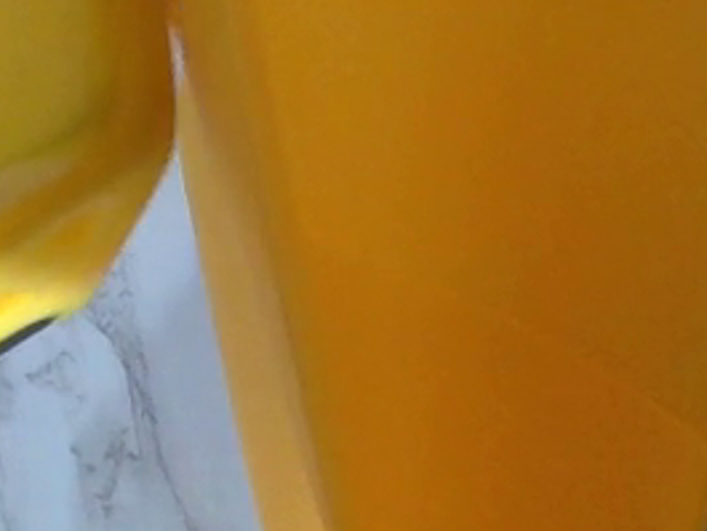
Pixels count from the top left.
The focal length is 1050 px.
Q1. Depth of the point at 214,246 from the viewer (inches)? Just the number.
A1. 5.5

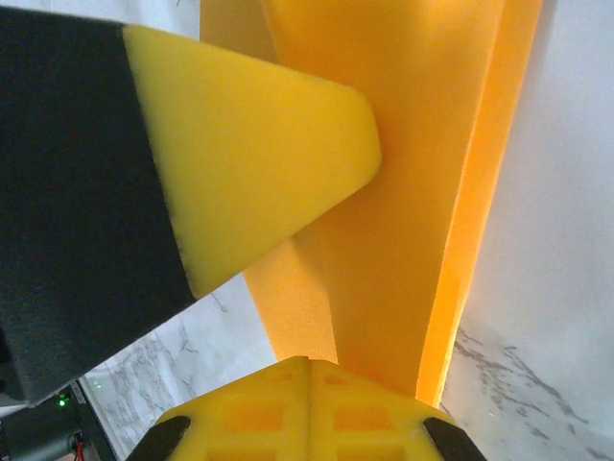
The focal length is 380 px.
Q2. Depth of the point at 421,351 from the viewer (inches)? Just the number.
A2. 3.0

